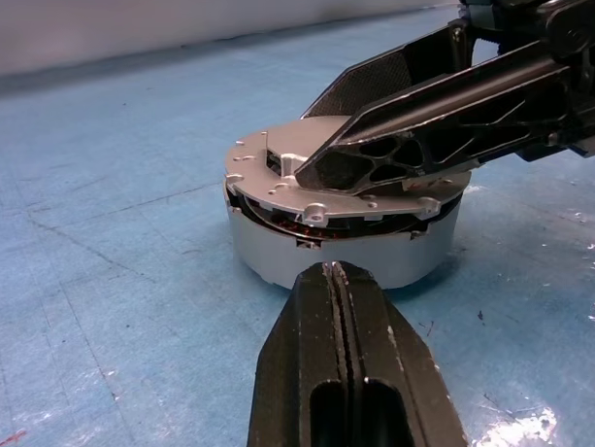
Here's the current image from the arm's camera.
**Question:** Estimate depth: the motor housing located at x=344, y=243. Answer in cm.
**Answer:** 12.0cm, roughly.

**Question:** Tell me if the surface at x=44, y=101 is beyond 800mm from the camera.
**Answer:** No.

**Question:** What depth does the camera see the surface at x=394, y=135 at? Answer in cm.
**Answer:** Depth: 10.2cm.

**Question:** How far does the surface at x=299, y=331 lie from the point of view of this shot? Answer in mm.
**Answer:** Approximately 68mm.

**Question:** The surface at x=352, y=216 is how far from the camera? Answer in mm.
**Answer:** It's about 114mm away.

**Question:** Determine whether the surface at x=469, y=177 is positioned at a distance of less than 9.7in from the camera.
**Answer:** Yes.

